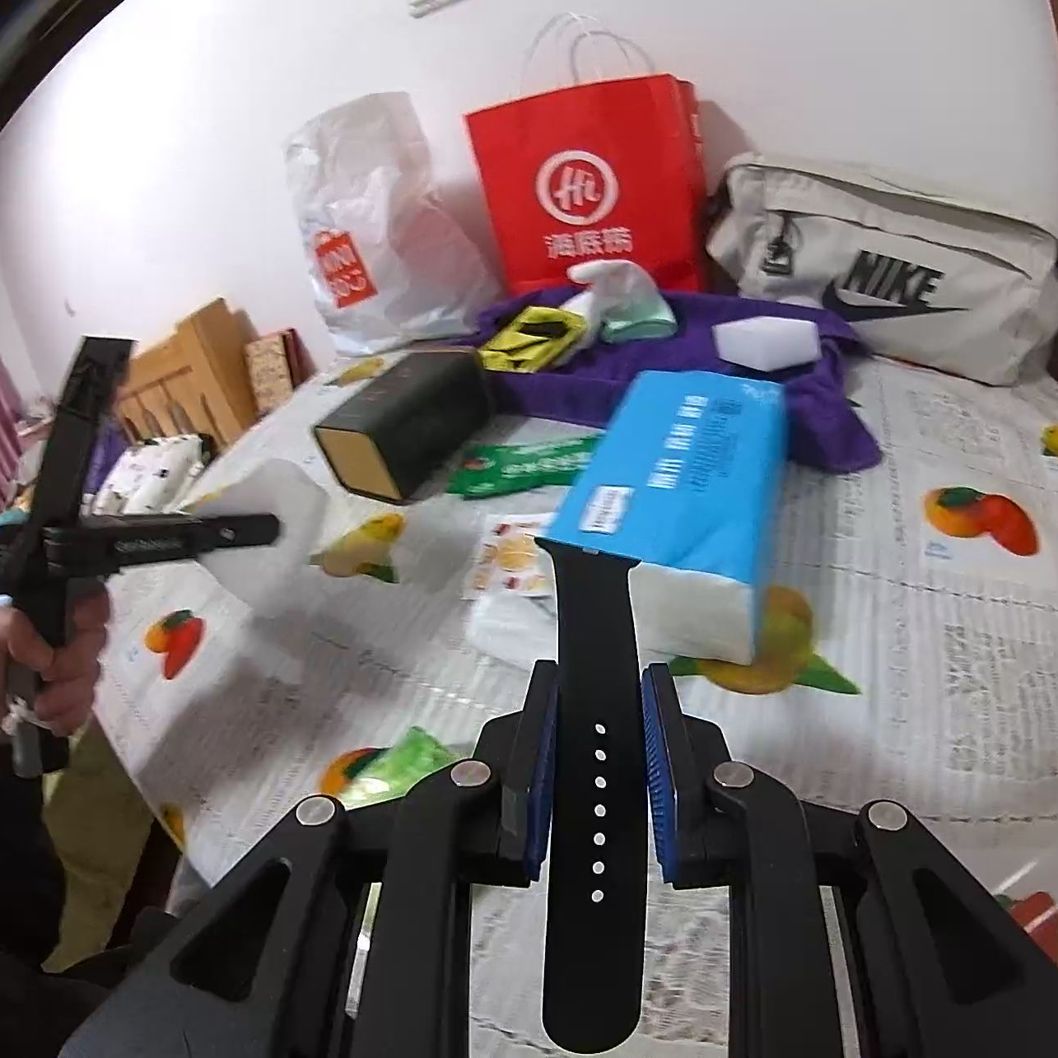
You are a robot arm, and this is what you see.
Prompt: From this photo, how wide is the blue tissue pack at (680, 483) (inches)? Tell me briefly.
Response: Approximately 3.4 inches.

